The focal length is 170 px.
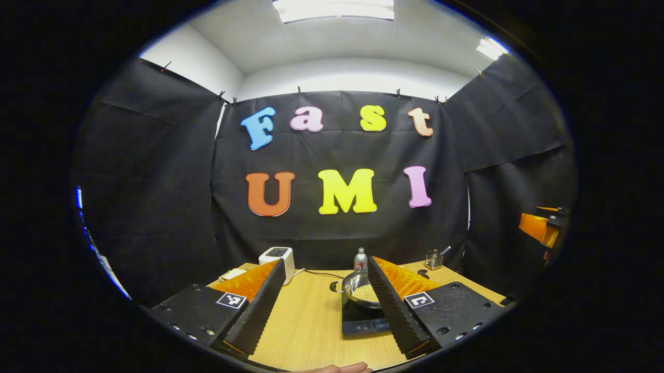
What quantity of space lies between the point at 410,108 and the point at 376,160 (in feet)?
2.176

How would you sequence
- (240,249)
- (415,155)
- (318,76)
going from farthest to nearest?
1. (318,76)
2. (415,155)
3. (240,249)

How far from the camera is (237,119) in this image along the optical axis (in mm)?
997

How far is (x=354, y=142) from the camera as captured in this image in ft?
3.387

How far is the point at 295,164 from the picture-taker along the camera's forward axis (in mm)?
987

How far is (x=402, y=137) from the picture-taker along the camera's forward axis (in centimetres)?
105.2

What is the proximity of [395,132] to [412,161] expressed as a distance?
26.9 centimetres

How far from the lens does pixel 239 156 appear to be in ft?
3.157

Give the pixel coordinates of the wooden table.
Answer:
(306, 320)

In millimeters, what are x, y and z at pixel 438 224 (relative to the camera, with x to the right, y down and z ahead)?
(670, 240, 862)

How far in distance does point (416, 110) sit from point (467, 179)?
76.0 centimetres

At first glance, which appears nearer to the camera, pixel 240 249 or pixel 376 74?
pixel 240 249

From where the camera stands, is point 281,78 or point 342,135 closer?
point 342,135

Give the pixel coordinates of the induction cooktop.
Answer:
(363,320)

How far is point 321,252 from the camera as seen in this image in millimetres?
914

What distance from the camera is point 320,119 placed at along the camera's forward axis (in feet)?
3.415

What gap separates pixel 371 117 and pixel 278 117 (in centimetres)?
66.0

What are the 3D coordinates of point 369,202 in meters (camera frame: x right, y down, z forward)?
(0.230, 0.086, 0.979)

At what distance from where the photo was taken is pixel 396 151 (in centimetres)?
103.3
